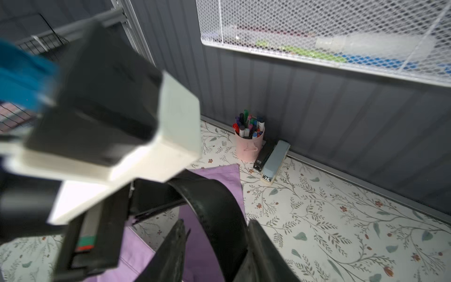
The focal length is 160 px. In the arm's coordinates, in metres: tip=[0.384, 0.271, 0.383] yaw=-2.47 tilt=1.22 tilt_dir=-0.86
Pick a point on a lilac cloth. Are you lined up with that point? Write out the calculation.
Lilac cloth: pixel (227, 178)
Going straight down, the gripper lands at: (221, 234)
Gap right in the picture ~ -0.009 m, ignoring height (the point only appears right of the landing spot because of the viewpoint)
Gap up in the picture ~ 0.238 m
Picture right, in the arm's axes = (cos(yaw), sin(yaw)) = (cos(-2.47), sin(-2.47)) = (-0.783, -0.622)
Picture up, in the arm's axes = (-sin(yaw), cos(yaw)) = (0.622, -0.783)
Move = gap right * picture right + gap up * picture up = -0.009 * (-0.783, -0.622) + 0.238 * (0.622, -0.783) = (0.155, -0.181) m
Target = tip + move = (0.384, 0.271) + (0.155, -0.181) = (0.539, 0.090) m
Length of the move = sqrt(0.155**2 + (-0.181)**2) = 0.238 m
Lined up (within 0.02 m)? 0.238 >= 0.02, so no
